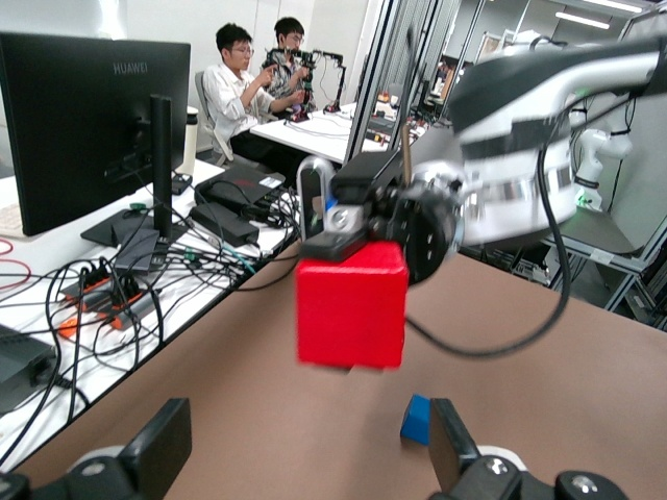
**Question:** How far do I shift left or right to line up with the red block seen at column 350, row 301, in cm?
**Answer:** 1.8 centimetres right or so.

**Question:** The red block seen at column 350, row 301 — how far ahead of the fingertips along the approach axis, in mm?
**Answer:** Approx. 60 millimetres.

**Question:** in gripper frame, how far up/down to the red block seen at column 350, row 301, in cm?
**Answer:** Move the gripper 3.1 centimetres up.

